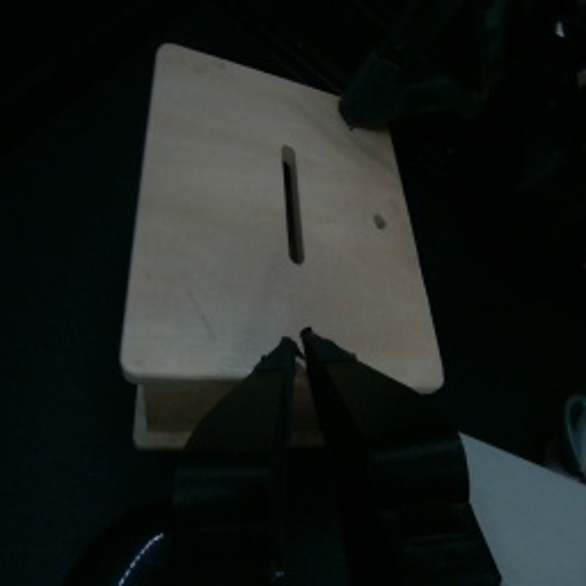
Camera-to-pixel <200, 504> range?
6.9 cm
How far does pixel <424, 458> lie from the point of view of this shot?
7.1 cm
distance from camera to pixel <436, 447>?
7.2 cm
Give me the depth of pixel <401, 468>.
7.1 cm
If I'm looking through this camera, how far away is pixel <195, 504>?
6.9 cm
